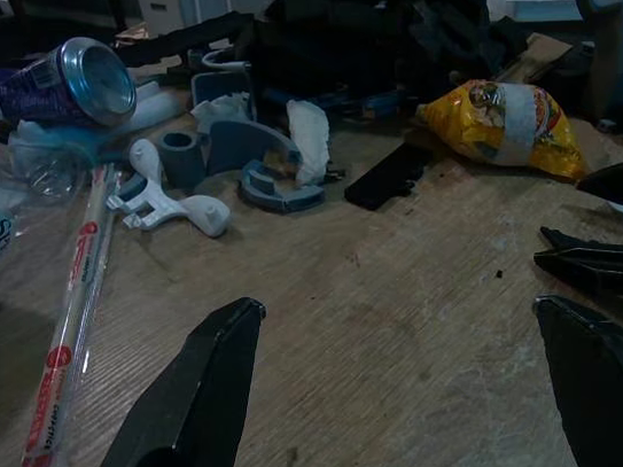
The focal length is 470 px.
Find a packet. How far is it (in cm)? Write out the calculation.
Location: (503, 125)
Opposite edges: (418, 108), (575, 137)
Apparent size = √((575 - 418)² + (137 - 108)²) = 160 px
True size ≈ 11.9 cm
Depth = focal length · true size / apparent size = 470 · 11.9 / 160 = 35.0 cm
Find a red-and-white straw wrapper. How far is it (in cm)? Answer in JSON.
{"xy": [74, 275], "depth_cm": 24.2}
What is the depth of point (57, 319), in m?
0.221
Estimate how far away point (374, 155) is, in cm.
36.3
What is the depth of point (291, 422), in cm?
18.5
